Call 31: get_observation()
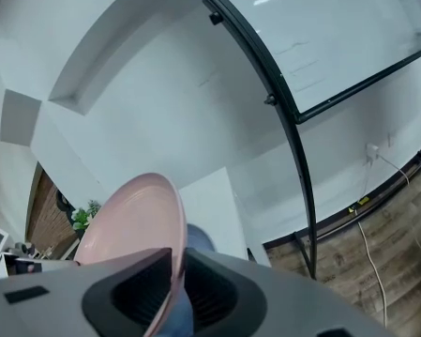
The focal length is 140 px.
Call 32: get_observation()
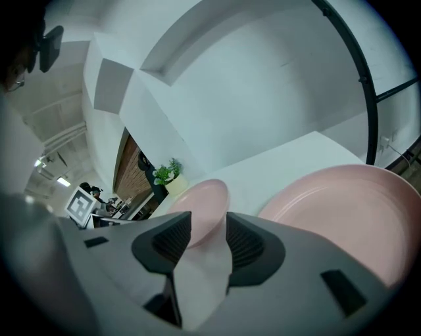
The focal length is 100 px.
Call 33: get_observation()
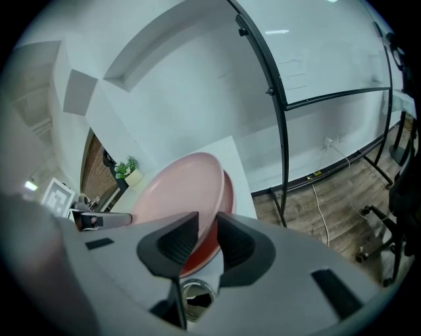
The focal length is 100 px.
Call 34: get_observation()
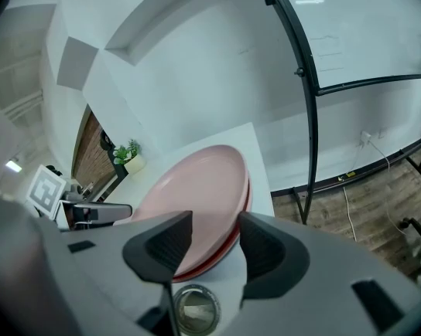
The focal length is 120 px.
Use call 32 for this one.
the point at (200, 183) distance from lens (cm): 37.5
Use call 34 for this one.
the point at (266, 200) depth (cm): 17.0
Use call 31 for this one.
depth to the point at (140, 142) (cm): 62.9
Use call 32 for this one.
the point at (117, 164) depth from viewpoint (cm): 130.4
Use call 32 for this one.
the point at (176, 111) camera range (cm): 49.7
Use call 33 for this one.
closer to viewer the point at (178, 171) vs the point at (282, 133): point at (178, 171)
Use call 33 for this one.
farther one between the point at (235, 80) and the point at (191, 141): point at (191, 141)
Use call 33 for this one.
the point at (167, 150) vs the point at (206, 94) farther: point at (167, 150)
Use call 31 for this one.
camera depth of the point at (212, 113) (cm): 57.8
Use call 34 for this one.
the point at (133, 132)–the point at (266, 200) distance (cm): 71.9
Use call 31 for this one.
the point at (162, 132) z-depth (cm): 61.1
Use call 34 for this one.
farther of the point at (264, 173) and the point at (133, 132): point at (133, 132)
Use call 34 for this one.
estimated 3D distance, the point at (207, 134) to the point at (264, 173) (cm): 54.9
